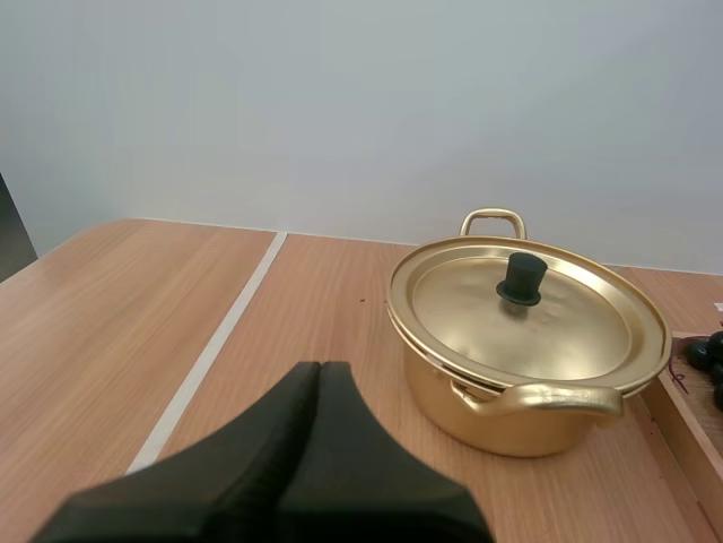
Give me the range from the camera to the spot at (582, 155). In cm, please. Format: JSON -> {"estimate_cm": 42.8}
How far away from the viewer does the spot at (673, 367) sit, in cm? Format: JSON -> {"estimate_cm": 32.8}
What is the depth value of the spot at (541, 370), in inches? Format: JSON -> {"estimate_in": 9.0}
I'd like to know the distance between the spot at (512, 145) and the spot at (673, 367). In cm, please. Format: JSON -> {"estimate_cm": 23.8}
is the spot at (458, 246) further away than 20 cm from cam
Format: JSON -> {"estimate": true}
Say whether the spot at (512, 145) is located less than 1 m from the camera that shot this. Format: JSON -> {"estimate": true}
